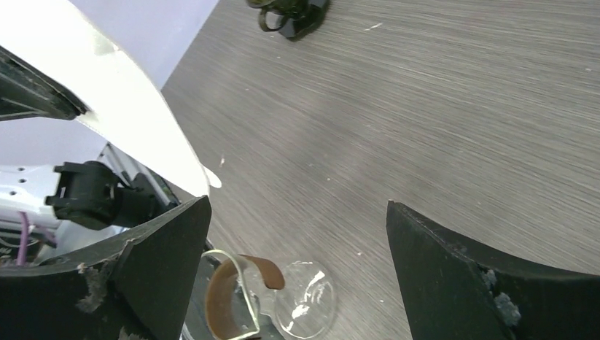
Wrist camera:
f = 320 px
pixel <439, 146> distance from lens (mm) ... 316
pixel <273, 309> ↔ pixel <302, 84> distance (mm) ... 301
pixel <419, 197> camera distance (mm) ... 310
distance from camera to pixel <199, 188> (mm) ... 163
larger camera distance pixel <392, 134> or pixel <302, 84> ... pixel <302, 84>
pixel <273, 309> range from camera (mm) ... 360
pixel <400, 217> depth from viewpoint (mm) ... 128
